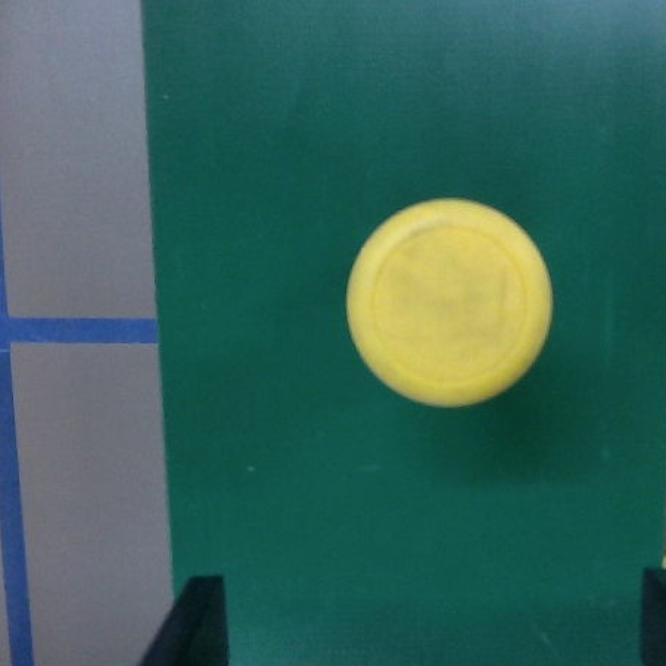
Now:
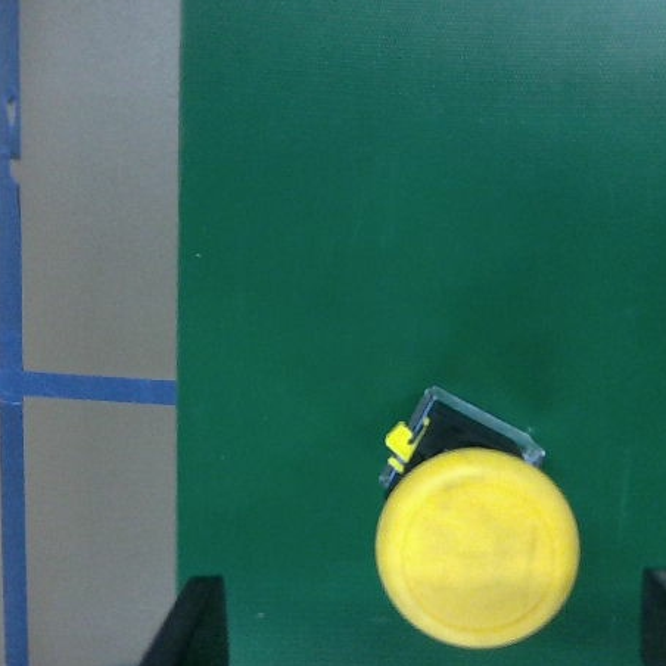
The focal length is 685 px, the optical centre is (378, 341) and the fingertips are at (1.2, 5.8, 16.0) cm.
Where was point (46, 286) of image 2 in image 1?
[26, 230]
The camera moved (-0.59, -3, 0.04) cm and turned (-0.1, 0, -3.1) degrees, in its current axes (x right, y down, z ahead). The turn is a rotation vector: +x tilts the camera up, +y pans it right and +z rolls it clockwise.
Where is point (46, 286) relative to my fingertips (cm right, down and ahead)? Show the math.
Match in image 1: (26, 230)
Lens distortion: small
Corrected for the turn = (26, 230) rotated by (0.1, 0, 3.1) degrees = (32, 210)
Disparity in y = 210 - 286 = -76 px
Pixels from centre = 210 - 341 = -131 px
Depth = (focal length * move down - pixels from centre * move ahead) / disparity = (685 * (-3) - (-131) * 0.04) / (-76) = (-2055 - (-5.24)) / (-76) = -2049.76 / (-76) = 27.0 cm
Right of the camera = (x - centre x) * depth / focal length = (46 - 378) * 27.0 / 685 = -13.1 cm
Down from the camera = (y - centre y) * depth / focal length = (286 - 341) * 27.0 / 685 = -2.2 cm
From the fingertips = (right, down, depth) - fingertips = (-13.1, -2.2, 27.0) - (1.2, 5.8, 16.0) = (-14.3, -8.0, 11.0) cm
Would closing now pinch that exact spot? no
